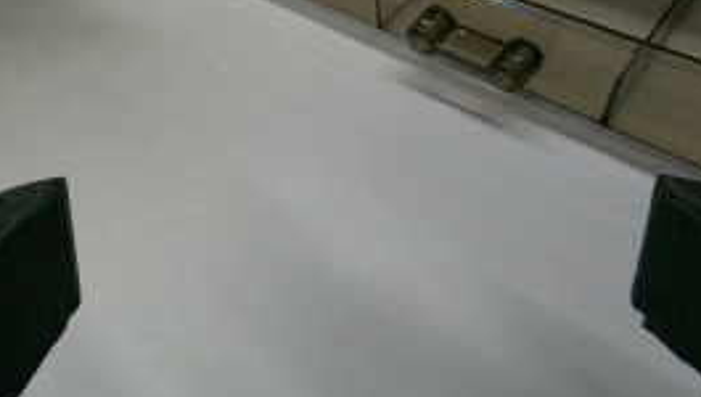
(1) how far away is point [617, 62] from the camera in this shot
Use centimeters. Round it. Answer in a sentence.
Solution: The camera is separated from point [617, 62] by 13 cm.
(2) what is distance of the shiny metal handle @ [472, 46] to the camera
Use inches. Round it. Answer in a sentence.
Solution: The distance between the lens and the shiny metal handle @ [472, 46] is 6 in.
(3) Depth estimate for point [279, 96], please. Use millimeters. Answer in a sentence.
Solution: In camera coordinates, point [279, 96] has a depth of 170 mm.
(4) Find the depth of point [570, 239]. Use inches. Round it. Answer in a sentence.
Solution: From the lens, point [570, 239] is about 5 in away.
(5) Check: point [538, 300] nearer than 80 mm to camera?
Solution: nope
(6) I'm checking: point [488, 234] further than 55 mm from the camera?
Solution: yep
